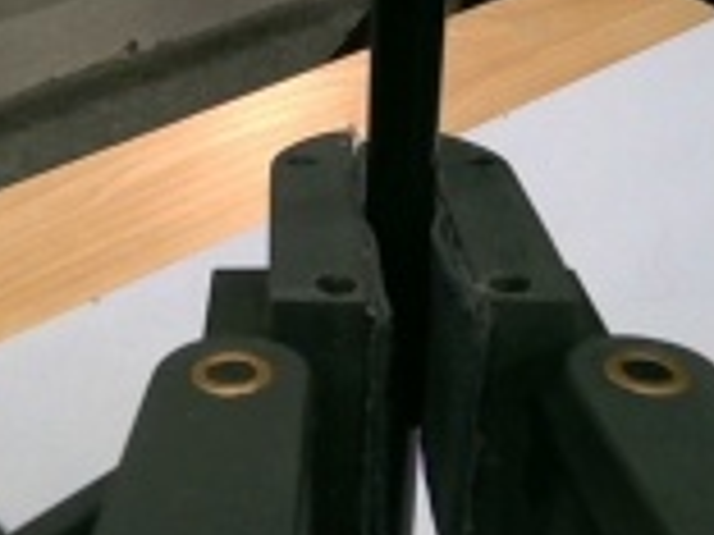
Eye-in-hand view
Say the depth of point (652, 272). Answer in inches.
That's 15.0 inches.
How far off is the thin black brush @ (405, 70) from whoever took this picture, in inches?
It's 3.4 inches away.
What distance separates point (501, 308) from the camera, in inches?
Around 3.2 inches.
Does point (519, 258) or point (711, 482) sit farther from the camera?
Point (519, 258), by depth.
